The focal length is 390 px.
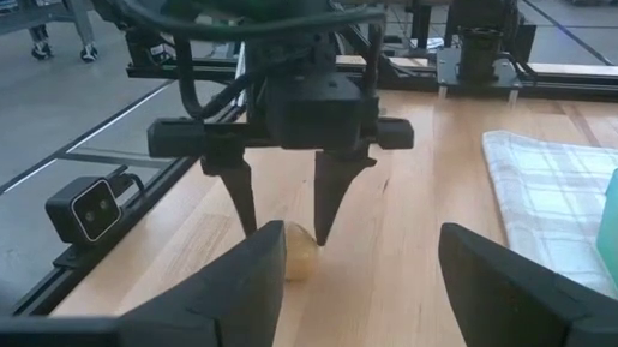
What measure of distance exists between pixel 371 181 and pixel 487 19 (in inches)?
12.68

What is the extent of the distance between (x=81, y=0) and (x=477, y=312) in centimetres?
441.9

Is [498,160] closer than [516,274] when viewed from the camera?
No

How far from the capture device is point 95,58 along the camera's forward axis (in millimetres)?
3952

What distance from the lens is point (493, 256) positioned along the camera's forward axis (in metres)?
0.082

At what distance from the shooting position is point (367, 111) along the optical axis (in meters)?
0.221

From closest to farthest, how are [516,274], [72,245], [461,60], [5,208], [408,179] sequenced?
[516,274] → [72,245] → [408,179] → [461,60] → [5,208]

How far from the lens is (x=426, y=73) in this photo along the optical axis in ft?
2.112

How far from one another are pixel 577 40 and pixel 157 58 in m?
3.931

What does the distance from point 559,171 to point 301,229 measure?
298mm

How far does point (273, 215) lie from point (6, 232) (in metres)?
1.820

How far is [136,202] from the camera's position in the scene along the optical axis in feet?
1.324

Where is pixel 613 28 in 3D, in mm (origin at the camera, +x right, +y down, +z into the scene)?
(3036, -1445, 3727)

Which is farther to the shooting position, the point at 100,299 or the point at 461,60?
the point at 461,60

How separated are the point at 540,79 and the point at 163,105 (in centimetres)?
273.6

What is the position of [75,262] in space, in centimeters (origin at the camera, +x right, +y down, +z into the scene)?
(-19.6, 7.5, 33.1)

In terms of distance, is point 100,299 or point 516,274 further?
point 100,299

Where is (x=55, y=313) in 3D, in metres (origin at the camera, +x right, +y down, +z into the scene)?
(-0.191, 0.106, 0.298)

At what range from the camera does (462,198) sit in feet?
1.280

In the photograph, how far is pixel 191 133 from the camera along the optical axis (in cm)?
24.4

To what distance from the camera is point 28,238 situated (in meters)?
1.650

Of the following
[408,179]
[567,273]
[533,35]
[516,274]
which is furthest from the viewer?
[533,35]

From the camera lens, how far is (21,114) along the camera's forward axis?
280.9 cm
